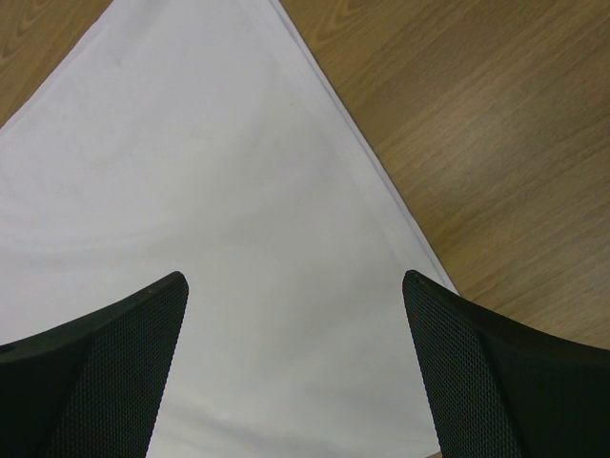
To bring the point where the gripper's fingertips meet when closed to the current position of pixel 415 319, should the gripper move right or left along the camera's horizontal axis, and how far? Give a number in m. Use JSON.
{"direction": "right", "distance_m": 0.045}

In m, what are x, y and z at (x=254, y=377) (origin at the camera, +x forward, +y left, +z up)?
(0.306, 0.044, -0.120)

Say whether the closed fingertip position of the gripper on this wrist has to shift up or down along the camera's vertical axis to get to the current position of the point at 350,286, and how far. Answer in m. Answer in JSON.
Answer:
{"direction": "down", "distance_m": 0.020}

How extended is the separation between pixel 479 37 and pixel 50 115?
38.6cm

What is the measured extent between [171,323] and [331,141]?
0.584ft

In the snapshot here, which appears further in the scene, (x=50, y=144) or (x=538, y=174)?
(x=50, y=144)

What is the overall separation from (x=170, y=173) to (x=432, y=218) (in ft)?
0.71

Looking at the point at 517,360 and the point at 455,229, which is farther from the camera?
the point at 455,229

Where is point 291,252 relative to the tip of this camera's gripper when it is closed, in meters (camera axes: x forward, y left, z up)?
(0.136, 0.006, 0.003)

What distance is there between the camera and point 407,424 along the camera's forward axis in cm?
26.3

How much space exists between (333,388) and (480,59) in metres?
0.25

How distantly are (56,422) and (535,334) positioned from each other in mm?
103

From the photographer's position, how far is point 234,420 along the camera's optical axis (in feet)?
1.04

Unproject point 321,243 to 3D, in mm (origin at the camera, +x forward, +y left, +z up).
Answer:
(276, -10, -9)

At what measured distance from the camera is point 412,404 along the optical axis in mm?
261

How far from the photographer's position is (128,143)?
334 millimetres

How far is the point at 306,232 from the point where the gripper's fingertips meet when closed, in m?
0.13

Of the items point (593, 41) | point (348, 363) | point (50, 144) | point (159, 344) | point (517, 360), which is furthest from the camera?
point (50, 144)

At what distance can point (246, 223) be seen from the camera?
297 millimetres

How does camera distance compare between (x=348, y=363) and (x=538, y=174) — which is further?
(x=348, y=363)

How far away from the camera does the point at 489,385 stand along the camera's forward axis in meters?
0.08

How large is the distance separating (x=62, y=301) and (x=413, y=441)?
1.174 ft

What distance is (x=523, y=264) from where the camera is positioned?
9.02 inches

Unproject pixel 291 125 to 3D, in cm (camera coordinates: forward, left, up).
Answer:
(27.7, 1.2, 7.8)

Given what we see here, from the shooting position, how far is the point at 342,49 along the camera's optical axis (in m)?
0.26

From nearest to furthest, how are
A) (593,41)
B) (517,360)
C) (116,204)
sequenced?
(517,360) → (593,41) → (116,204)

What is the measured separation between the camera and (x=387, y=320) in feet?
0.86
